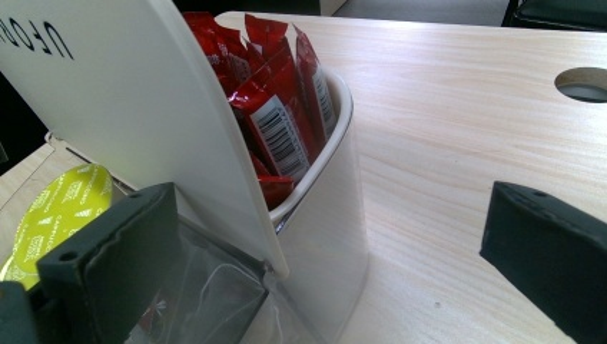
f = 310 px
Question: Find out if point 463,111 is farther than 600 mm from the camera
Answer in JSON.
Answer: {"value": false}

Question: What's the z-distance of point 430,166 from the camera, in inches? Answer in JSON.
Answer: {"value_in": 9.8}

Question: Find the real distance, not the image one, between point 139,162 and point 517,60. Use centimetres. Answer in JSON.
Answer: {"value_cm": 34.8}

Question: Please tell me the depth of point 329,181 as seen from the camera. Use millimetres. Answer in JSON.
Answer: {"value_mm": 102}

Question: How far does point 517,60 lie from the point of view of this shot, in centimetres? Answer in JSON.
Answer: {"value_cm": 30.2}

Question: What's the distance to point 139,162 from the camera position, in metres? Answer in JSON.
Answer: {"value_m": 0.099}

